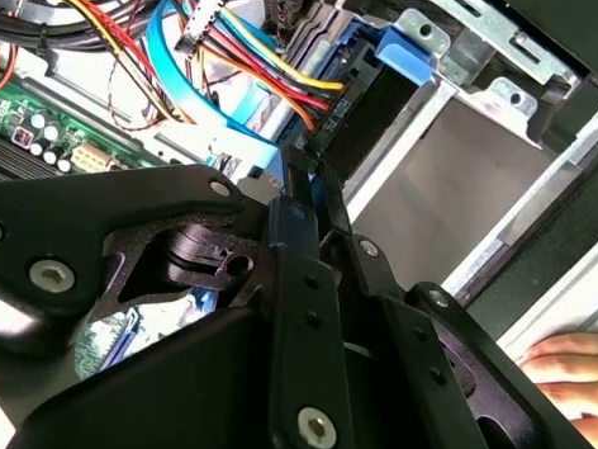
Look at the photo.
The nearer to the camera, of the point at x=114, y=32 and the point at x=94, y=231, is the point at x=94, y=231.
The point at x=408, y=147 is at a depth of 0.17 meters.
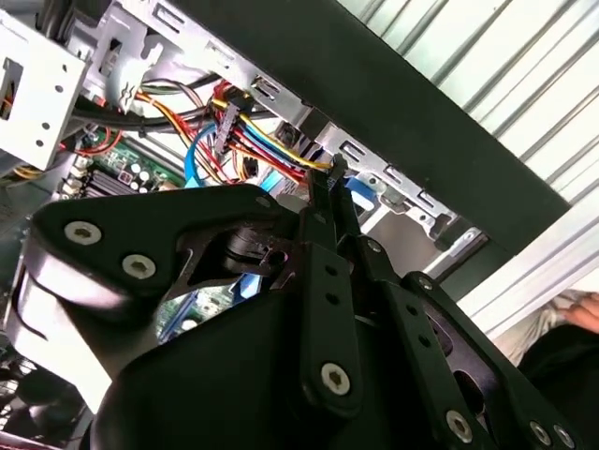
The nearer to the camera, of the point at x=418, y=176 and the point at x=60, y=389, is the point at x=418, y=176.
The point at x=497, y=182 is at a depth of 0.17 meters.
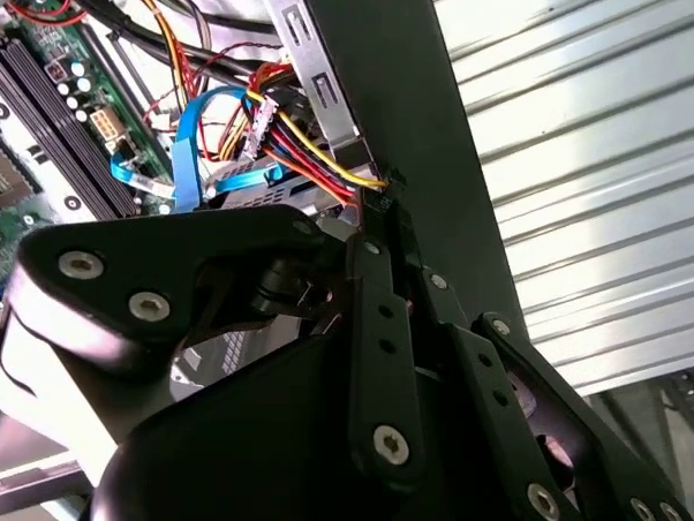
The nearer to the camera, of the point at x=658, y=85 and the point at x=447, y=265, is the point at x=447, y=265.
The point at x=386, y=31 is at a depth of 0.15 meters.
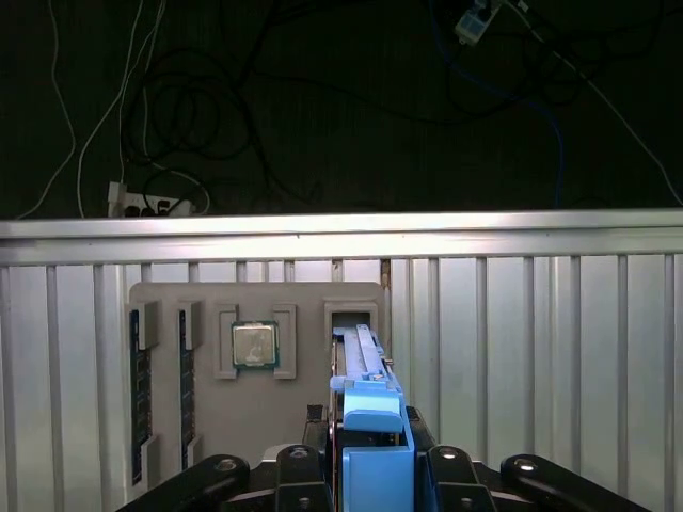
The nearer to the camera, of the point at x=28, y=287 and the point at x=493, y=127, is the point at x=28, y=287.
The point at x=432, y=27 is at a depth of 1.15 meters.
